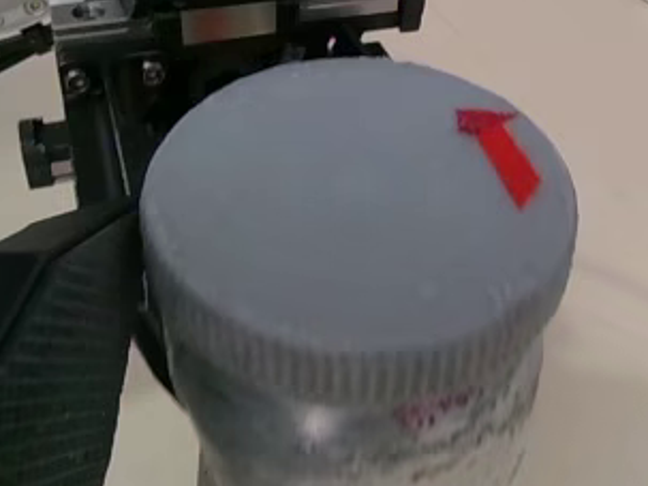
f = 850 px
the grey lid at pixel <343, 253> how wide
(A) 1.0 inches
(B) 1.8 inches
(C) 3.3 inches
Answer: (B) 1.8 inches
